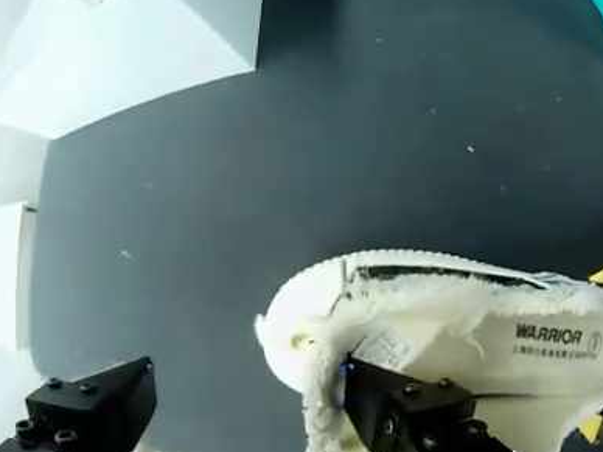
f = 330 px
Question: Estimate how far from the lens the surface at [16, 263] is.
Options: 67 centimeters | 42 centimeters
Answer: 67 centimeters

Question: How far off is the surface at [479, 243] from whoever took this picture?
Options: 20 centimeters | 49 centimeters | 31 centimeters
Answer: 20 centimeters

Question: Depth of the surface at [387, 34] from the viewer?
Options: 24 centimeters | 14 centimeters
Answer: 24 centimeters

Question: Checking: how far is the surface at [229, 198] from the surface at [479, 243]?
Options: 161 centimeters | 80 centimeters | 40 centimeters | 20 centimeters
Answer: 20 centimeters

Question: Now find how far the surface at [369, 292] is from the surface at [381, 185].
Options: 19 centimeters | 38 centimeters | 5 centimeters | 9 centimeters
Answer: 9 centimeters

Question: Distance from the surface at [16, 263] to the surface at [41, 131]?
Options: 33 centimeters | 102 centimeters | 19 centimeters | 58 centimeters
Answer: 58 centimeters

